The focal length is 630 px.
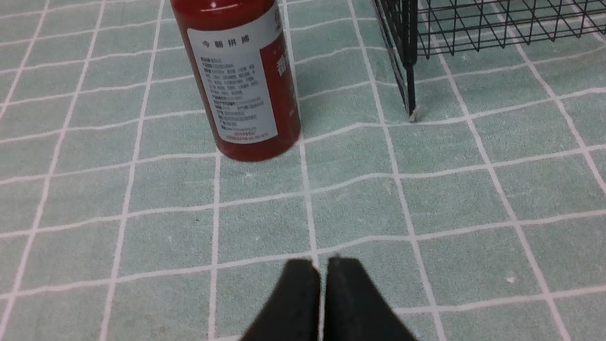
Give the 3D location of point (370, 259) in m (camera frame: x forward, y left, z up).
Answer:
(0.287, -0.031, -0.041)

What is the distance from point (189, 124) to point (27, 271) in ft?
0.396

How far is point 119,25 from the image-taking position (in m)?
0.472

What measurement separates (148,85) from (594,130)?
0.268 metres

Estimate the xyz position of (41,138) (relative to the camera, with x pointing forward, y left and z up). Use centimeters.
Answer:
(38.2, 15.8, 2.0)

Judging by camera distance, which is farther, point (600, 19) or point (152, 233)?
point (600, 19)

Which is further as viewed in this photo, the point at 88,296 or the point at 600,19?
the point at 600,19

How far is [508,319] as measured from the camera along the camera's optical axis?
0.844 feet

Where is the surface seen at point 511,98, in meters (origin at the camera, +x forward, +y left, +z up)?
(0.354, -0.118, 0.041)

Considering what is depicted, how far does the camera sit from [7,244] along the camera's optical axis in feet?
1.055

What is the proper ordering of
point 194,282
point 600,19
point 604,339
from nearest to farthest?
1. point 604,339
2. point 194,282
3. point 600,19

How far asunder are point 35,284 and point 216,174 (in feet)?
0.337

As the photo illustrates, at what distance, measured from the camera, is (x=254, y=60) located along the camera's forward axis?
29.7 cm

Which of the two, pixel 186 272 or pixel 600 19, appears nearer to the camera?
pixel 186 272

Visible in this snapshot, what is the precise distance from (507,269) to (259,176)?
13.4 centimetres

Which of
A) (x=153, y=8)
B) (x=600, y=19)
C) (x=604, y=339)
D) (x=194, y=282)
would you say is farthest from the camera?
(x=153, y=8)

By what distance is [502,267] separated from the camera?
275 millimetres

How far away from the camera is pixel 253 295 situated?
28.1cm

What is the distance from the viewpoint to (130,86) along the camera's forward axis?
412 mm

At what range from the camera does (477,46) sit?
38.8 cm

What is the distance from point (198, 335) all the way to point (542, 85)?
0.235 metres

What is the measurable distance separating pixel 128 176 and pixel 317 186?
10.7cm

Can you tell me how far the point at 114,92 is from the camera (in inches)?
16.10
